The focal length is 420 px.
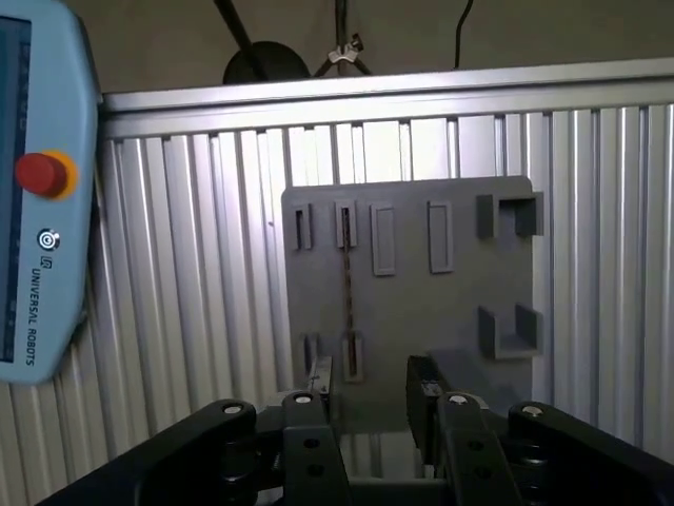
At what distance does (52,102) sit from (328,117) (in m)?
0.204

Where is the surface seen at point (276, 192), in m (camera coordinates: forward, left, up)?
(0.348, 0.051, 0.054)

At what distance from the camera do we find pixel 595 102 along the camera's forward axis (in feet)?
1.113

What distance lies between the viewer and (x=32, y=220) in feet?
1.022

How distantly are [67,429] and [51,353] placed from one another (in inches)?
3.60

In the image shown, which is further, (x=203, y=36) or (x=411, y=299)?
(x=203, y=36)

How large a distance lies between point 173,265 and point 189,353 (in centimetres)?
7.9

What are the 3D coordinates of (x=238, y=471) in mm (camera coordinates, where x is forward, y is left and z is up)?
(101, 24, -52)

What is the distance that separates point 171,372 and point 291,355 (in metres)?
0.108

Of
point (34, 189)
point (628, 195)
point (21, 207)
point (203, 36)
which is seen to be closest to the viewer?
point (34, 189)

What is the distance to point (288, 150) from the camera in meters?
0.345

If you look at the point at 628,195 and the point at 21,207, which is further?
the point at 628,195

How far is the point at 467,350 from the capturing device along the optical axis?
1.156 feet

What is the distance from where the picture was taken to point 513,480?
76 millimetres

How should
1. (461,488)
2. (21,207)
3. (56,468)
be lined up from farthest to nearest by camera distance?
(56,468) > (21,207) > (461,488)

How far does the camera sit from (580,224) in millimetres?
349

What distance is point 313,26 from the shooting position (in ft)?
3.510

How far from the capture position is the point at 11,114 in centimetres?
30.4

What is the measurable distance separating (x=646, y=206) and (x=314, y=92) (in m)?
0.294

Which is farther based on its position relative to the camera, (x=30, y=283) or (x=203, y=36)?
(x=203, y=36)

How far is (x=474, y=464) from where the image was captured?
81 mm

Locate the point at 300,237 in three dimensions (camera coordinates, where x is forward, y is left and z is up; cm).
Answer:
(33.1, 2.9, 1.6)

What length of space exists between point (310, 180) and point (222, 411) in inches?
10.31
